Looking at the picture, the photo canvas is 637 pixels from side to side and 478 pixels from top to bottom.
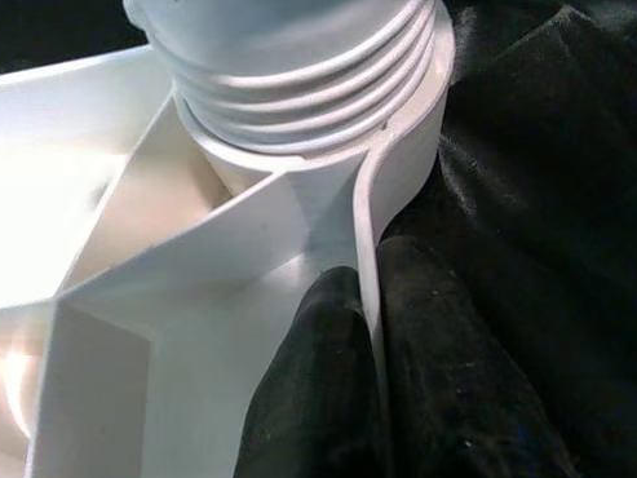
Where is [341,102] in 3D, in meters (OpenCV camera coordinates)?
(0.004, -0.021, 0.081)

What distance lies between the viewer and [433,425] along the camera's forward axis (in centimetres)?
5.8

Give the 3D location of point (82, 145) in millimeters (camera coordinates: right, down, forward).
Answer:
(-68, -27, 150)

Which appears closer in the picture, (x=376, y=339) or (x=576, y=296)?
(x=376, y=339)

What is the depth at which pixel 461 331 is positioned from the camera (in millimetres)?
66

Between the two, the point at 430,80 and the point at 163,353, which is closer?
the point at 430,80

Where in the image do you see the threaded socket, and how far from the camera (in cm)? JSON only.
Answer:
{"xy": [299, 75], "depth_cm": 7.4}

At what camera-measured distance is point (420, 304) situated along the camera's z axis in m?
0.071

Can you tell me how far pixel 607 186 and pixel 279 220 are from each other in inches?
2.64

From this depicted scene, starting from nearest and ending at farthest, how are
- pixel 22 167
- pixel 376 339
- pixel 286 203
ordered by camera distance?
1. pixel 376 339
2. pixel 286 203
3. pixel 22 167

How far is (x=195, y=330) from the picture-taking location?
121mm

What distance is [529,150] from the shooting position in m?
0.113

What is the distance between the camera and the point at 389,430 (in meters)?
0.064

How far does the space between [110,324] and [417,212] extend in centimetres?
7.2

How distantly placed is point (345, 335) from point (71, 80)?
0.343 feet

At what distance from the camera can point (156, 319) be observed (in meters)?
0.120

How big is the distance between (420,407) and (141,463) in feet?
0.244

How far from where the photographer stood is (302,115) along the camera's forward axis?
81mm
